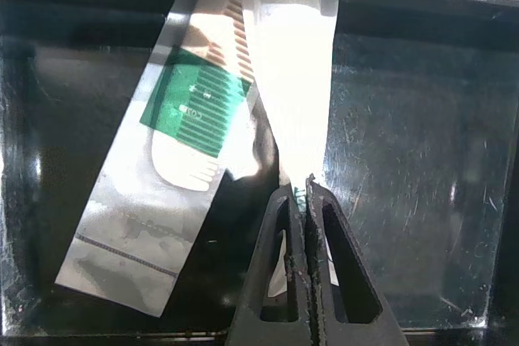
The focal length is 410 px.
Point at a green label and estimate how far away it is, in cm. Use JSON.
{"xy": [199, 94], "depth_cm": 13.8}
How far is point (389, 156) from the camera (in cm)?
15.9
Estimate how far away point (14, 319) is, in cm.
14.4
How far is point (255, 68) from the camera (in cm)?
14.0
